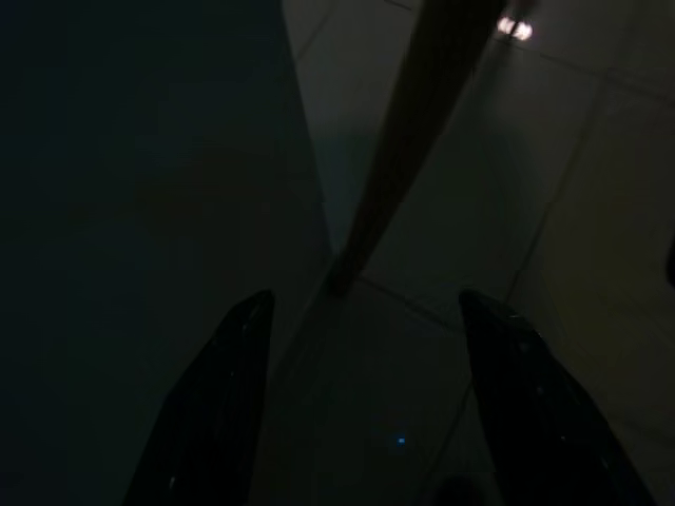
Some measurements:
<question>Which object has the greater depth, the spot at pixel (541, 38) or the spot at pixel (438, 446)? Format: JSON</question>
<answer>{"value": "spot at pixel (541, 38)"}</answer>
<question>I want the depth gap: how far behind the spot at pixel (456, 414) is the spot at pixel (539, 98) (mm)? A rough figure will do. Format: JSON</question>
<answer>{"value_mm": 179}</answer>
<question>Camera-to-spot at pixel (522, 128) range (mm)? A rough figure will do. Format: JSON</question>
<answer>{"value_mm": 836}</answer>
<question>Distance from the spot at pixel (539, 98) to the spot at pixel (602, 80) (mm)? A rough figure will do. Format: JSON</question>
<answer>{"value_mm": 135}</answer>
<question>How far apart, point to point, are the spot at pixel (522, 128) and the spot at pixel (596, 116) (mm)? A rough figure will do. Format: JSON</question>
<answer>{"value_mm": 147}</answer>
